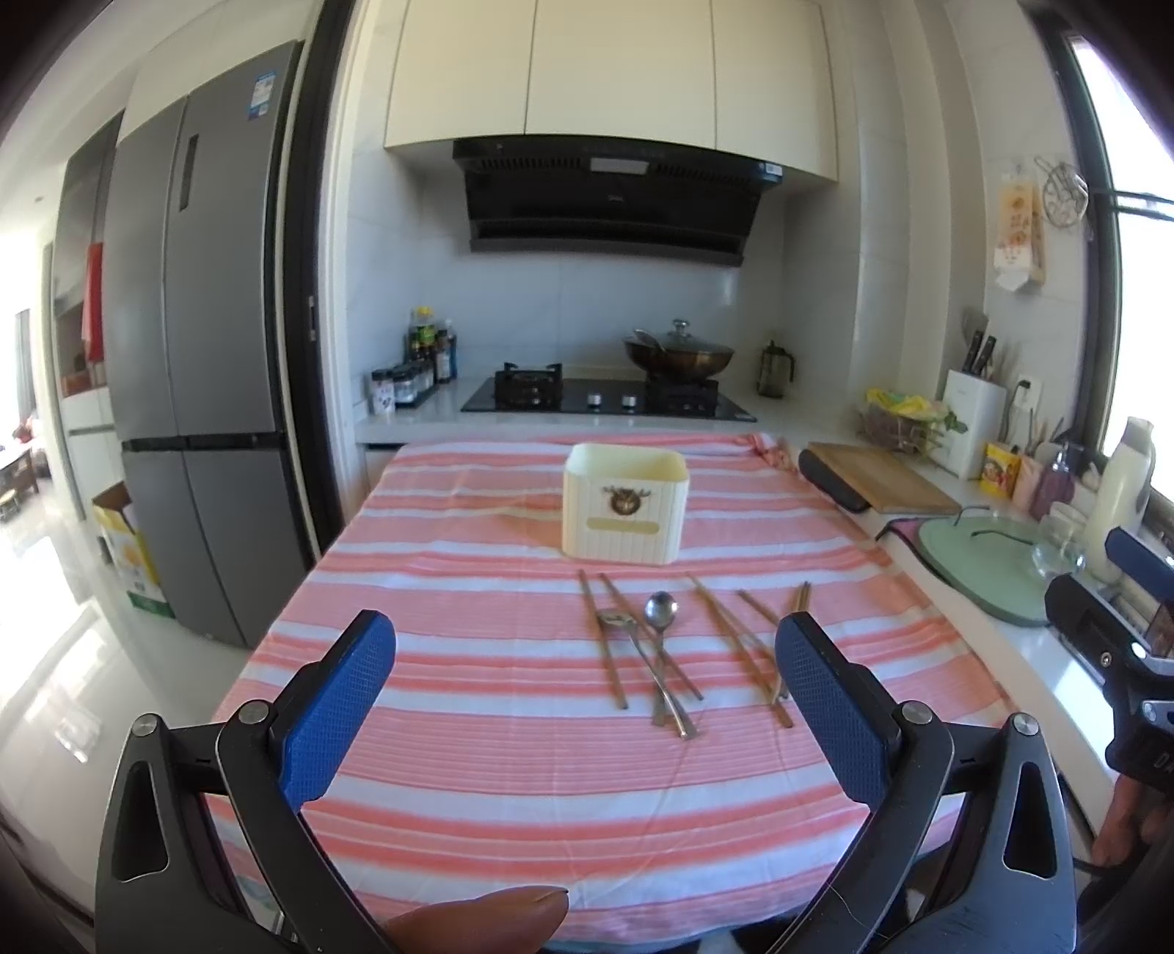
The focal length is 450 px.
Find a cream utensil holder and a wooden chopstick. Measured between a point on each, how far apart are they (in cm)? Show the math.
Cream utensil holder: at (621, 494), depth ≈ 56.2 cm
Wooden chopstick: at (605, 647), depth ≈ 45.4 cm
Difference across the image ≈ 16.0 cm
Depth difference = 56.2 - 45.4 = 10.8 cm
Distance = √(difference across the image² + depth difference²) = √(16.0² + 10.8²) = 19.3 cm
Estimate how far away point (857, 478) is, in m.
0.720
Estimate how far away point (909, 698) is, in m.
0.353
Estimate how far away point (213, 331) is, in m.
0.792
